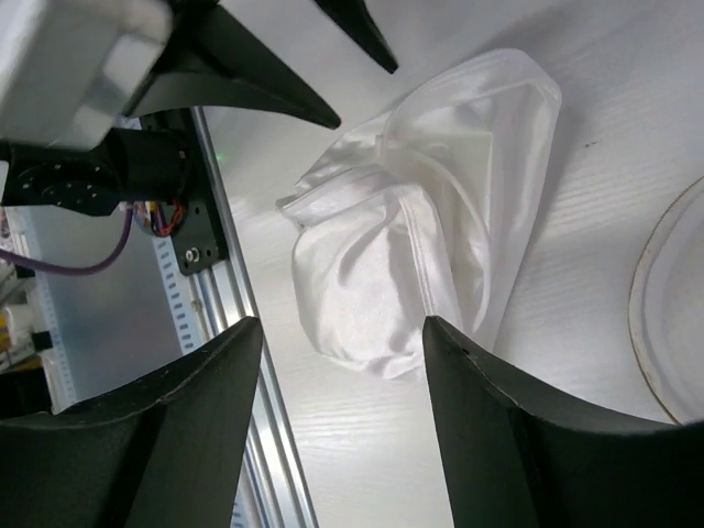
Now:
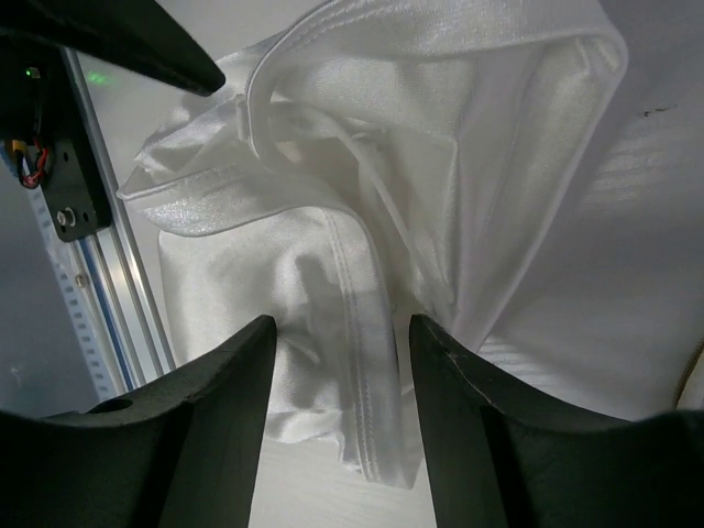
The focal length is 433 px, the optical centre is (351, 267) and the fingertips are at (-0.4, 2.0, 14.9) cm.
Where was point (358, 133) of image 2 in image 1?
[434, 157]
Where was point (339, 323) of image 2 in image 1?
[414, 276]
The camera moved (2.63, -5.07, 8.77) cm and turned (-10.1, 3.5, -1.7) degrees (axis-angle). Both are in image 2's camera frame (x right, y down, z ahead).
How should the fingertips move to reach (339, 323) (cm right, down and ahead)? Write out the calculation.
Same point in image 1: (414, 276)
Lens distortion: small
Without the rotation = (414, 276) rotated by (10.1, -3.5, 1.7) degrees = (389, 201)
Disparity in y = 201 − 323 = -122 px
Pixels from centre = 201 − 267 = -66 px
Depth = (focal length × move down − pixels from centre × move ahead) ÷ disparity = (433 × (-5.07) − (-66) × 8.77) ÷ (-122) = (-2195.31 − (-578.82)) ÷ (-122) = -1616.49 ÷ (-122) = 13.2 cm
Right of the camera = (x − centre x) × depth ÷ focal length = (339 − 351) × 13.2 ÷ 433 = -0.4 cm
Down from the camera = (y − centre y) × depth ÷ focal length = (323 − 267) × 13.2 ÷ 433 = 1.7 cm
Offset = (right, down, depth) − fingertips = (-0.4, 1.7, 13.2) − (-0.4, 2.0, 14.9) = (0.0, -0.3, -1.7) cm
Between the fingers? maybe
